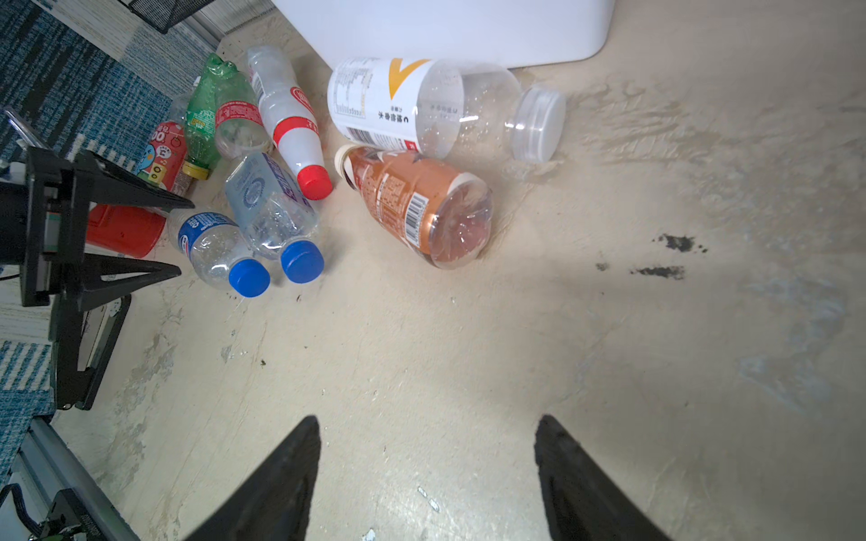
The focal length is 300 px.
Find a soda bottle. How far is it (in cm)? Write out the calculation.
Position in the image: (275, 215)
Endpoints: (246, 239), (306, 199)
Apparent size = sqrt((306 - 246)^2 + (239 - 199)^2) = 72 px
True size: about 6.3 cm
Distance = focal length * true size / apparent size = 300 * 6.3 / 72 = 26.2 cm
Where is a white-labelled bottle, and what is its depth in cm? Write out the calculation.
Position in the image: (284, 104)
Endpoints: (266, 130), (313, 114)
Apparent size = sqrt((313 - 266)^2 + (130 - 114)^2) = 50 px
True size: about 5.1 cm
Distance = focal length * true size / apparent size = 300 * 5.1 / 50 = 30.6 cm
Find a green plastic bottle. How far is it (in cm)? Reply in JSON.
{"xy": [203, 156], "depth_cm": 44.4}
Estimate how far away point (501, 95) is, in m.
0.199
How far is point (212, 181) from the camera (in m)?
0.456
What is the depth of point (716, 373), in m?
0.146
